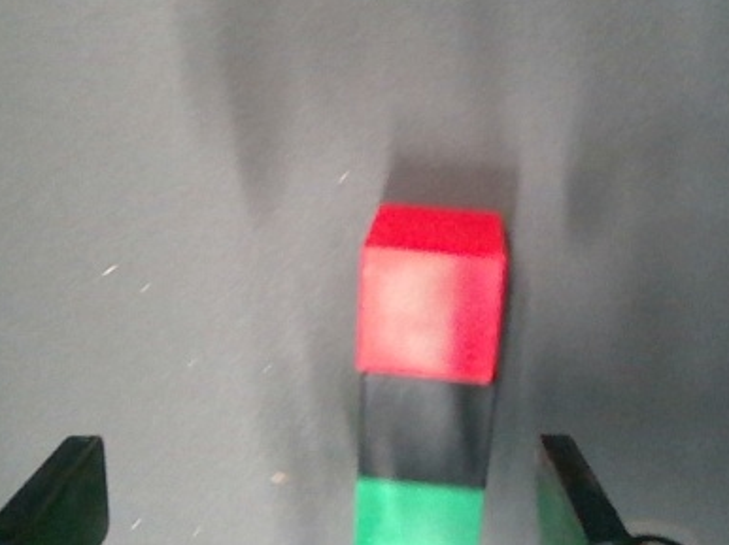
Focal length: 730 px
From the look of it, the spot at pixel (641, 485) is 0.233 m from the camera.
Looking through the camera, the spot at pixel (444, 430) is about 0.188 m away.
The z-distance from the camera to the spot at pixel (437, 430) is 0.188 m.
From where the picture was taken, the spot at pixel (654, 521) is about 0.236 m away.
The spot at pixel (197, 165) appears at a camera distance of 0.208 m.
Looking through the camera, the spot at pixel (29, 191) is about 0.216 m away.
